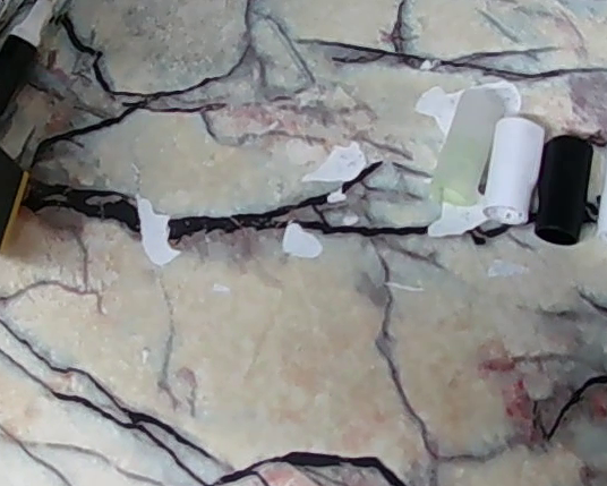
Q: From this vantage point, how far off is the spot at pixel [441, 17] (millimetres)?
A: 270 mm
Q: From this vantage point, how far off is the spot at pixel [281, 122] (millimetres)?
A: 277 mm
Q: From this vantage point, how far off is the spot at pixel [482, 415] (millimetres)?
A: 219 mm
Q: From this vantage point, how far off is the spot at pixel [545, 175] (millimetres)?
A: 227 mm
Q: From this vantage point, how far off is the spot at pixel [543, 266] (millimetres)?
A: 229 mm
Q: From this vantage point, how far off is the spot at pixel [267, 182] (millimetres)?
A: 270 mm
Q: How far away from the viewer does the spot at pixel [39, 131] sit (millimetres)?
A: 317 mm
